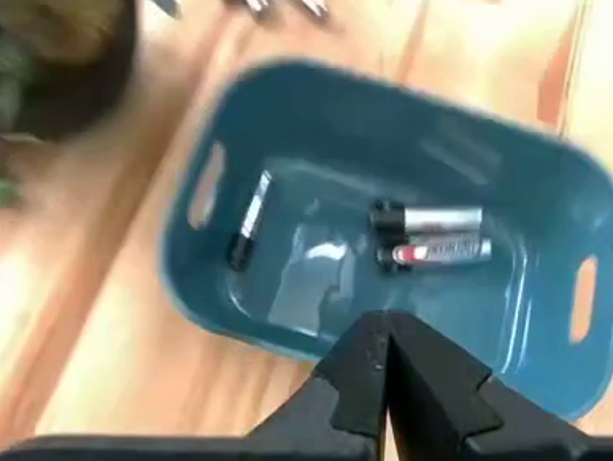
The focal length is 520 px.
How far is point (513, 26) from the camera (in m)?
0.29
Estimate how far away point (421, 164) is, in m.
0.23
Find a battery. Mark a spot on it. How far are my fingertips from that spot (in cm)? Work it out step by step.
Where the fingertips would meet: pixel (390, 334), depth ≈ 11.0 cm
Battery: pixel (242, 239), depth ≈ 22.4 cm
Forward = object depth - fingertip depth = 22.4 - 11.0 = 11.4 cm
Right of the fingertips ≈ -5.4 cm
Down from the fingertips ≈ -2.1 cm
Total distance = sqrt(forward^2 + right^2 + down^2) = sqrt(11.4^2 + (-5.4)^2 + (-2.1)^2) = 12.8 cm
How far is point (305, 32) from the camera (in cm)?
26.6
